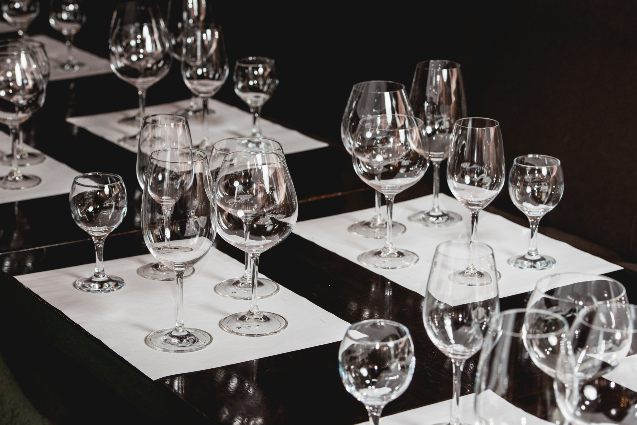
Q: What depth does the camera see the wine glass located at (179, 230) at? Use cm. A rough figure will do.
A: About 131cm.
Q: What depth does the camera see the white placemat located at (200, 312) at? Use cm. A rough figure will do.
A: About 143cm.
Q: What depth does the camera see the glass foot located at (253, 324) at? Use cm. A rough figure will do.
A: About 139cm.
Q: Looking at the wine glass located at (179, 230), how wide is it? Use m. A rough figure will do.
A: About 0.08m.
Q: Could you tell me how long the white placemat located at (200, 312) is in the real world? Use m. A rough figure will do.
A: About 0.37m.
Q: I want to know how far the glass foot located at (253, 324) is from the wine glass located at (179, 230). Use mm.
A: About 151mm.
